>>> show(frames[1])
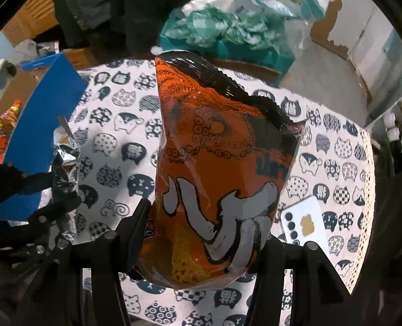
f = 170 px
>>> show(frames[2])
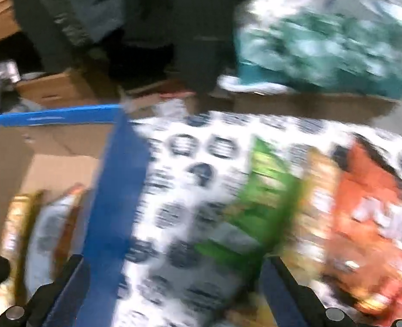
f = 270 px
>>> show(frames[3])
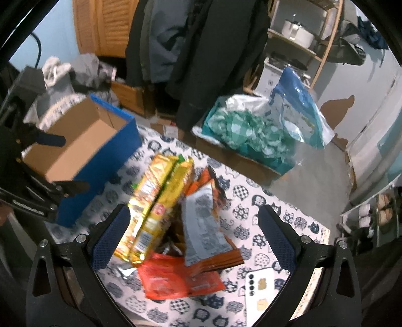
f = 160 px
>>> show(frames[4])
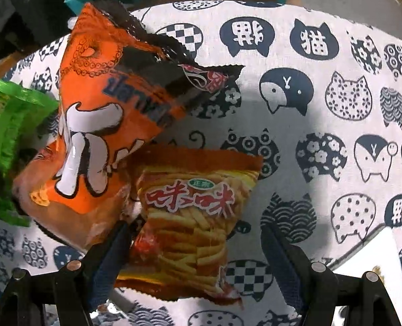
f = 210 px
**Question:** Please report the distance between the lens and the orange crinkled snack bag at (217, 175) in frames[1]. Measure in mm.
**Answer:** 65

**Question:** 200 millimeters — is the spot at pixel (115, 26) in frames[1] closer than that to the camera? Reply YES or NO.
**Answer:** NO

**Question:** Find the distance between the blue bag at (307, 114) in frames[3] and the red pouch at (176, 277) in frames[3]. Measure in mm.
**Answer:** 460

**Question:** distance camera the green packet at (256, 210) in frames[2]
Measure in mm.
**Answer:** 237

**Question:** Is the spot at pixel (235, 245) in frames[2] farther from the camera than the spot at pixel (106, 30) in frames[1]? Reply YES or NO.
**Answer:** NO

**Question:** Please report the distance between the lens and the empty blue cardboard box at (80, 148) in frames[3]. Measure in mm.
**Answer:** 390

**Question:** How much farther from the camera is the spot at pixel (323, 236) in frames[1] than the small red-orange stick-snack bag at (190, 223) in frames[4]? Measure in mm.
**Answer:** 104

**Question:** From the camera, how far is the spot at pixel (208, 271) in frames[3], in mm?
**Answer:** 185

